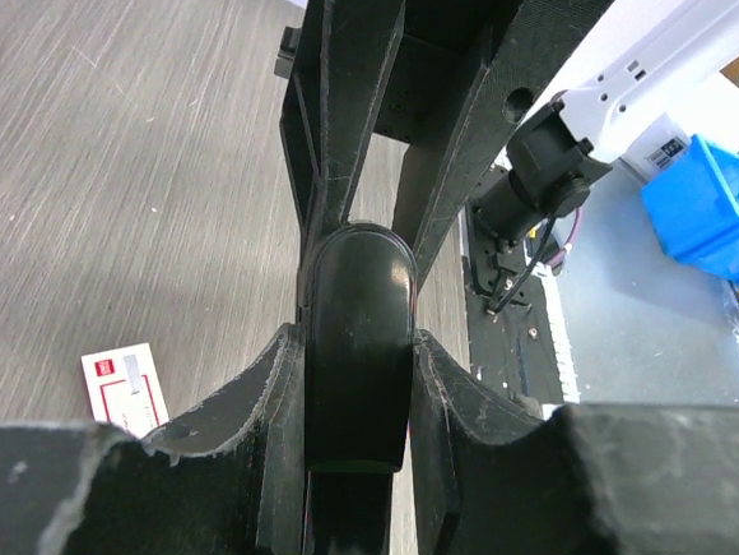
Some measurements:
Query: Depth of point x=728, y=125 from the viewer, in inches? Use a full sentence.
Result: In camera coordinates, point x=728, y=125 has a depth of 29.2 in.
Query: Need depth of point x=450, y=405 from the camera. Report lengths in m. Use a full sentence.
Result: Along the camera's viewing axis, point x=450, y=405 is 0.085 m out.
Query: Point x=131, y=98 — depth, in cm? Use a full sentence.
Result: The range from the camera to point x=131, y=98 is 42.7 cm.
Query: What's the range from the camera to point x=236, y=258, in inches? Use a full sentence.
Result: In camera coordinates, point x=236, y=258 has a depth of 15.5 in.
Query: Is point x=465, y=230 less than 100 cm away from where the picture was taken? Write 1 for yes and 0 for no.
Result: 1
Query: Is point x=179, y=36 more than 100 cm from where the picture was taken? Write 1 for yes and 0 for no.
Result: 0
